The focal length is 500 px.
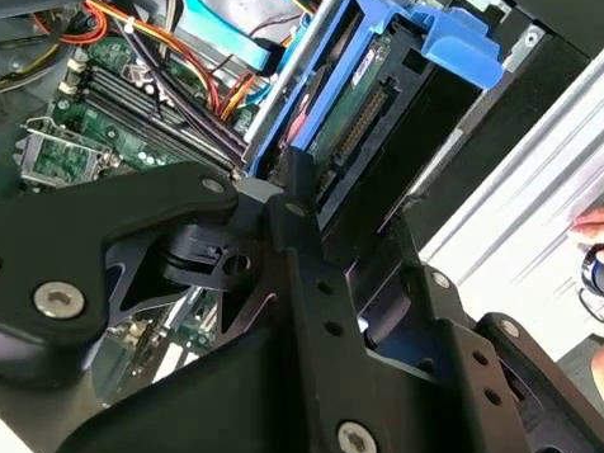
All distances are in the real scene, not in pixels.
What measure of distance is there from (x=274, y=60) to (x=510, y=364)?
0.466 feet

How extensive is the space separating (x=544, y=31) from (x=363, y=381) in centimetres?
18.7

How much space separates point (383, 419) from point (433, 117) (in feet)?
0.272

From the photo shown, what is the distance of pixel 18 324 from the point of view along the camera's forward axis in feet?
0.203

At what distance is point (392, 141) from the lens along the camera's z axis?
13.1 cm

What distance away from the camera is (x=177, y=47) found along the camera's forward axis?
298 mm

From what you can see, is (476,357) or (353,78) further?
(353,78)

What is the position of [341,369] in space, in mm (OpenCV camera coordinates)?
(6, 21, 74)

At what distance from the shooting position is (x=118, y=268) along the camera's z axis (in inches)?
3.54

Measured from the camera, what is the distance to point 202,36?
7.72 inches

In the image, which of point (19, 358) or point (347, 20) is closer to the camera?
point (19, 358)

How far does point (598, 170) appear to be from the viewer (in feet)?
1.314

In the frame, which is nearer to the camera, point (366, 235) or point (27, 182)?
point (366, 235)

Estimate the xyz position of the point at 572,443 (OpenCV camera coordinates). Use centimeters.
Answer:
(5.1, 4.1, 9.3)

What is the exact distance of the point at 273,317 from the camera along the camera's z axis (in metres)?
0.090

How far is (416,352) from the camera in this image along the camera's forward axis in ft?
0.347

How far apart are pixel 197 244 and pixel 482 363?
62 millimetres

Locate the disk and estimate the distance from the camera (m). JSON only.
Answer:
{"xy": [381, 97], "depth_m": 0.133}
